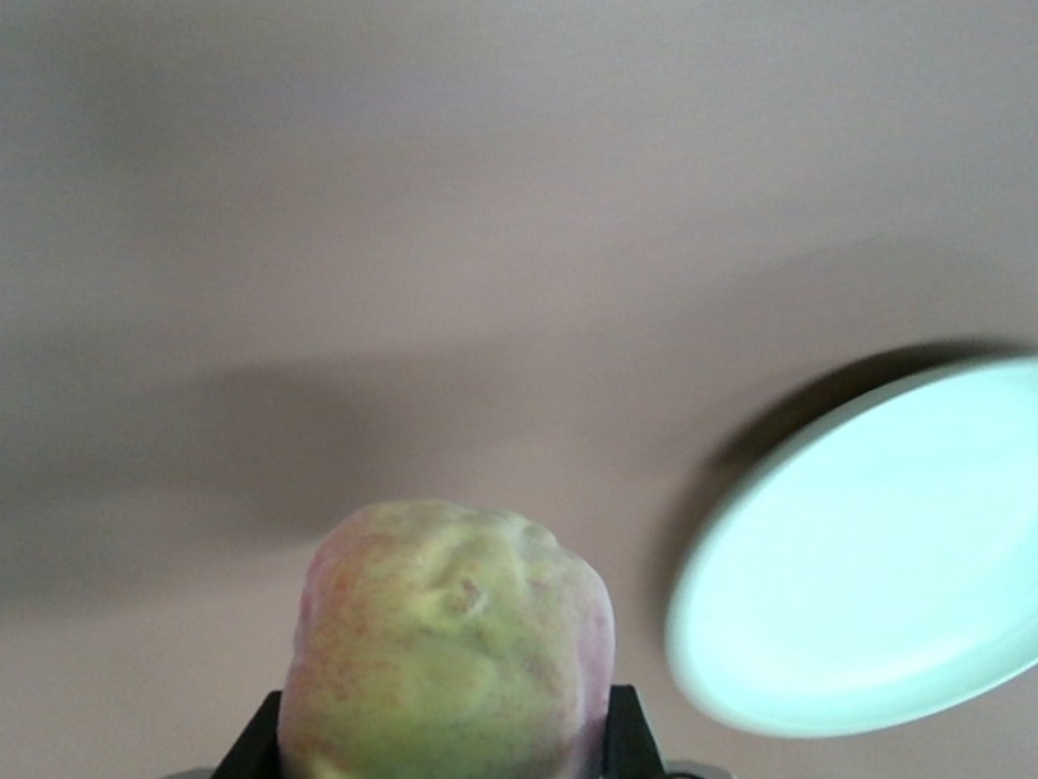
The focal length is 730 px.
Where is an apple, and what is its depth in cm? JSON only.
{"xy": [443, 712], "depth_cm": 12.1}
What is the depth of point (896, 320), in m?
0.263
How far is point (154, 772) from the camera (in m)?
0.366
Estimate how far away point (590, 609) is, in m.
0.148
